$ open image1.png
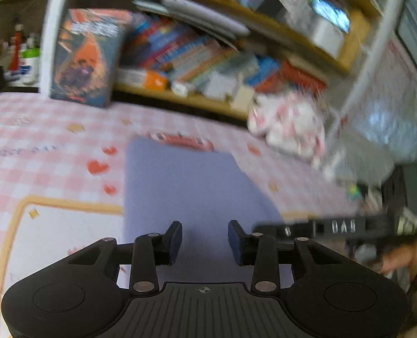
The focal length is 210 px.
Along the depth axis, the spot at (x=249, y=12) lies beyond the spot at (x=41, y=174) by 171 mm.
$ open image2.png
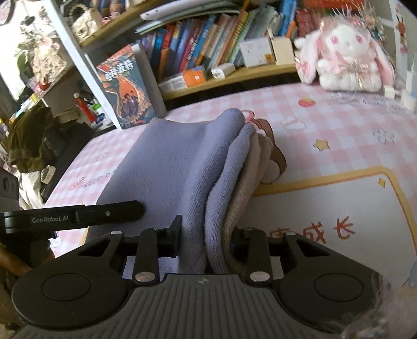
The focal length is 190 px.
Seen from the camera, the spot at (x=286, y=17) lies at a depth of 355 mm.
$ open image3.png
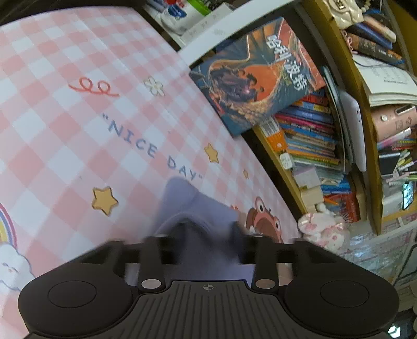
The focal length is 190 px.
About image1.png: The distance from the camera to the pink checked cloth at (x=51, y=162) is 252 mm.
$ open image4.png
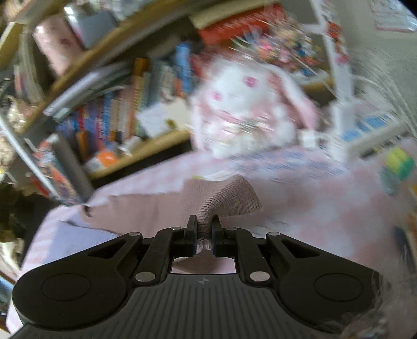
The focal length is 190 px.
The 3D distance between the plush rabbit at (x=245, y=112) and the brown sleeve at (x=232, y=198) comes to 180 mm.
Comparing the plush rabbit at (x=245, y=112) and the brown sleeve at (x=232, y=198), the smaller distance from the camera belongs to the brown sleeve.
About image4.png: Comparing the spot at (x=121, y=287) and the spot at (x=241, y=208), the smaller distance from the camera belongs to the spot at (x=121, y=287).
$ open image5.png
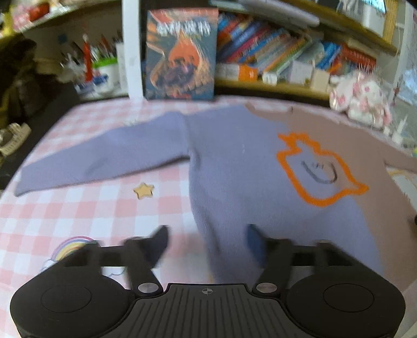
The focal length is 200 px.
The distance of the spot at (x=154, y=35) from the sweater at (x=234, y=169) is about 373 mm.
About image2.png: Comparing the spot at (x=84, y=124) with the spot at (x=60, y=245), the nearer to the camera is the spot at (x=60, y=245).
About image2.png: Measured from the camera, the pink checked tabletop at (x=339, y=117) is 274 mm away.
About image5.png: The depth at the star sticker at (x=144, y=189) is 238 mm.
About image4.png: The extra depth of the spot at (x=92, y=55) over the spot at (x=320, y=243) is 145 mm.
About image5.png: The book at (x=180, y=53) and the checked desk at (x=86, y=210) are 383 mm apart.
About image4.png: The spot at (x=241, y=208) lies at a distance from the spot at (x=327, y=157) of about 189 mm.
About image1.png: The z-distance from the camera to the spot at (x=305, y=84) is 625 mm.
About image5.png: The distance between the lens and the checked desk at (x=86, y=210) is 205 mm.
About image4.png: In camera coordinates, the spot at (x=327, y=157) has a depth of 252 mm.
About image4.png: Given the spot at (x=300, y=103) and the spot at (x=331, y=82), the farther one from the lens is the spot at (x=331, y=82).
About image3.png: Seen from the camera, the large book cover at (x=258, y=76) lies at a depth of 330 mm.
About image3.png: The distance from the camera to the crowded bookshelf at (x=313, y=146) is 519 mm.
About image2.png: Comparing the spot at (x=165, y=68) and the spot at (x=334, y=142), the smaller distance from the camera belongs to the spot at (x=334, y=142).
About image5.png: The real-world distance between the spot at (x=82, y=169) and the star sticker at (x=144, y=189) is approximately 109 mm.
